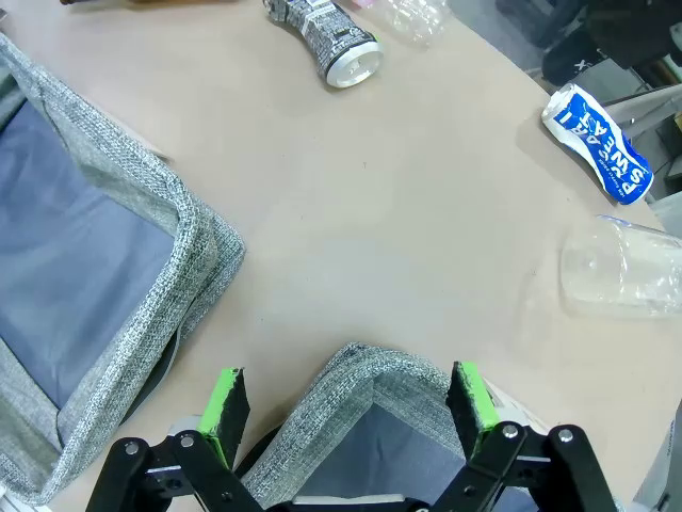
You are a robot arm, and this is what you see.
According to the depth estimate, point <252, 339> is two hundred fifty-five millimetres from the camera.
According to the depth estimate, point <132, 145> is one hundred fifty millimetres from the camera.
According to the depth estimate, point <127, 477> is seventy-three millimetres from the camera.
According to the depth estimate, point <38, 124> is two hundred forty-three millimetres from the camera.
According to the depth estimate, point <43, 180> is two hundred thirty-nine millimetres from the camera.
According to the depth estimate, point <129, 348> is one hundred forty-eight millimetres from the camera.
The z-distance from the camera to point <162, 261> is two hundred forty-five millimetres.
